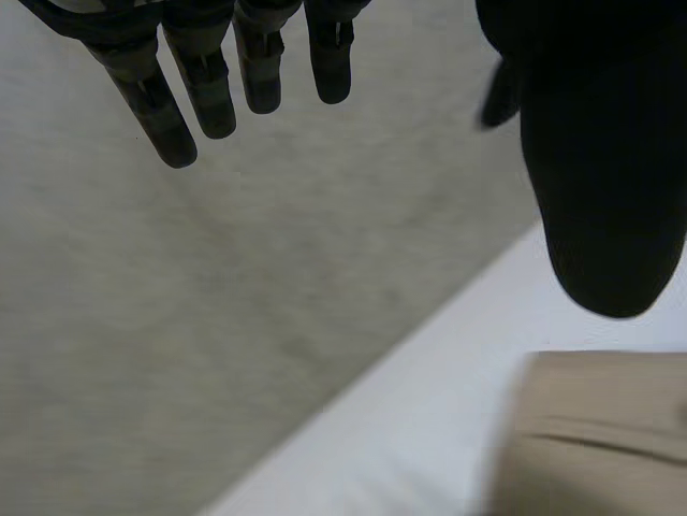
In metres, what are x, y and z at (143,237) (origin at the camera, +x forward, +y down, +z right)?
(0.596, -0.035, -0.286)

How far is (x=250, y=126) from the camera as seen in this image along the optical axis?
2.212 feet

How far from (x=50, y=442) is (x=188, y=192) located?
0.371m

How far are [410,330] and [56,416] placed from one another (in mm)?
512

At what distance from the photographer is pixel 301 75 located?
2.354 ft

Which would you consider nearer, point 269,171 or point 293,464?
point 293,464

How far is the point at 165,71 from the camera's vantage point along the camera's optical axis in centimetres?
63.1

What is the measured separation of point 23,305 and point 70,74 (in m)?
0.323

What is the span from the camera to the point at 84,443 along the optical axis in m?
0.540

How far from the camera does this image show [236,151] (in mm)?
661

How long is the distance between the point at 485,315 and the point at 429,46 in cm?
56.4

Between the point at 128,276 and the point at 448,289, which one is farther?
the point at 448,289

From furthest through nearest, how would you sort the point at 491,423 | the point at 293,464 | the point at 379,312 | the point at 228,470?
the point at 379,312 > the point at 228,470 > the point at 293,464 > the point at 491,423

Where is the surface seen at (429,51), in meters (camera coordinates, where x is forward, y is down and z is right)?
(0.829, -0.416, 0.169)

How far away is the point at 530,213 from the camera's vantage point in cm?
87.7

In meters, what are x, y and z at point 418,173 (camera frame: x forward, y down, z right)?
(0.783, -0.164, 0.137)

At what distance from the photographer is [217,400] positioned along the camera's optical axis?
607mm

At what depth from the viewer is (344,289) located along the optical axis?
27.58 inches

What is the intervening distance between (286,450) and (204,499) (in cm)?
13.9

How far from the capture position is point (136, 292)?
0.584 metres

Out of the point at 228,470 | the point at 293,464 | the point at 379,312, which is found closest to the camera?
the point at 293,464

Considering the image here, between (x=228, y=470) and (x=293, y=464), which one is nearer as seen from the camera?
(x=293, y=464)

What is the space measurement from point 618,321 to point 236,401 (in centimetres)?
49.4
